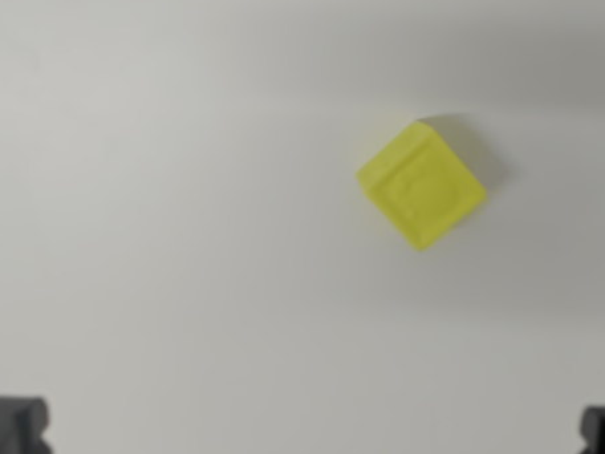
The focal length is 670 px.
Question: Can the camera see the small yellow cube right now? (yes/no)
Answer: Yes.

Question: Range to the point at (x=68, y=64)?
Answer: 0.435 m.

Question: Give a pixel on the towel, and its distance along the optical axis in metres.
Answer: No towel in view.

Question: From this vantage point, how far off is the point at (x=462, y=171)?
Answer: 0.394 m.

